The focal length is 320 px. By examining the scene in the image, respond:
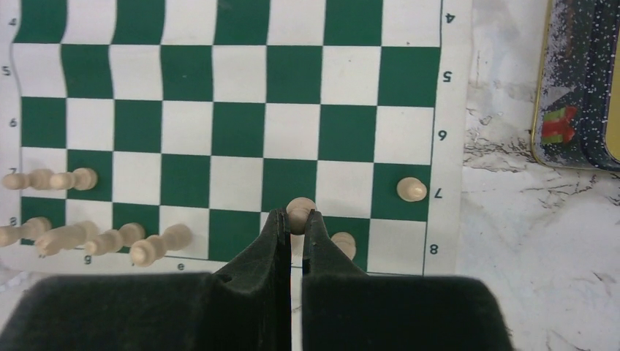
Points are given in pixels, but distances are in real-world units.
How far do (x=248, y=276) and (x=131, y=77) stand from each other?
207mm

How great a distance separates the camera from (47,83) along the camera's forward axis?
0.750 ft

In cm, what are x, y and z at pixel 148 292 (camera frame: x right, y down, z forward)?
(-1.7, 1.2, 3.3)

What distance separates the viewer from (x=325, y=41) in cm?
20.7

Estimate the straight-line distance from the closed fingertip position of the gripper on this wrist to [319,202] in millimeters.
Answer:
65

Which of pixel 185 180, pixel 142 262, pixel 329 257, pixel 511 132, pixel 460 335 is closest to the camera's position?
pixel 460 335

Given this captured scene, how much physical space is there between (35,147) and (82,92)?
56 mm

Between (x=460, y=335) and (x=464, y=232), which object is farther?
(x=464, y=232)

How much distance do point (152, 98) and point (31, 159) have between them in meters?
0.107

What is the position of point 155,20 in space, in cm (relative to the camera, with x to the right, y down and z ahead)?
(-10.8, -10.9, 21.8)

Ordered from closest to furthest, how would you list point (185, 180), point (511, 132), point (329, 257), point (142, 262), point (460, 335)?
1. point (460, 335)
2. point (329, 257)
3. point (142, 262)
4. point (511, 132)
5. point (185, 180)

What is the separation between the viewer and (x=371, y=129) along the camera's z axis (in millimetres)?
207

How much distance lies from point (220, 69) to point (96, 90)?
0.094 meters

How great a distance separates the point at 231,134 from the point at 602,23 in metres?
0.209

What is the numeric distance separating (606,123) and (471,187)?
75 mm

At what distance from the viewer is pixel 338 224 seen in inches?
8.38

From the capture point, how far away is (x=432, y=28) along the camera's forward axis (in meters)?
0.200

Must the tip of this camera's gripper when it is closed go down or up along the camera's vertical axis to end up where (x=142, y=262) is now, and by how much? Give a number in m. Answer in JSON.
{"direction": "down", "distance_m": 0.029}

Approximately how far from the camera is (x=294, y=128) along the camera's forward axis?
212 mm

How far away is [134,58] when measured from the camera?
0.221 metres

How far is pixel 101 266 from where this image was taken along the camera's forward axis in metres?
0.233

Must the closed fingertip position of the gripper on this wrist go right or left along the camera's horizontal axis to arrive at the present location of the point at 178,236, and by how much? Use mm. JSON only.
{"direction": "left", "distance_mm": 85}

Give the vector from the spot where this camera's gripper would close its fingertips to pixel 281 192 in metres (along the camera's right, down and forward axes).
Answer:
(-0.015, -0.009, 0.066)

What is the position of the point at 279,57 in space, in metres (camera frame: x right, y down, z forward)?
(-0.021, -0.080, 0.211)

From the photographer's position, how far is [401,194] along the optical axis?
203 millimetres

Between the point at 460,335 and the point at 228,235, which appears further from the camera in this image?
the point at 228,235
